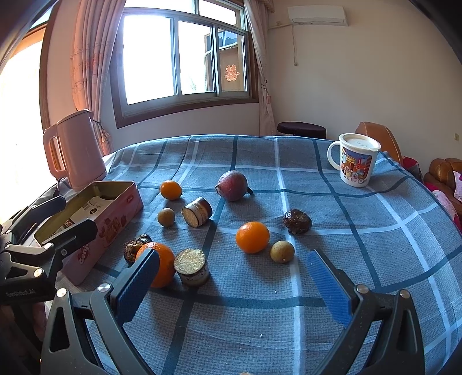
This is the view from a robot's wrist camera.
Input: If the camera's axes are x forward, y left, z up, what are the coordinates of the pink kettle relative to the camera, in metres?
Output: (0.385, 0.431, 0.113)
Input: Roughly where is the printed mug relative to the camera, in metres? Use x forward, y left, z up for the axes and give x, y, z.
Output: (0.270, -0.247, 0.094)
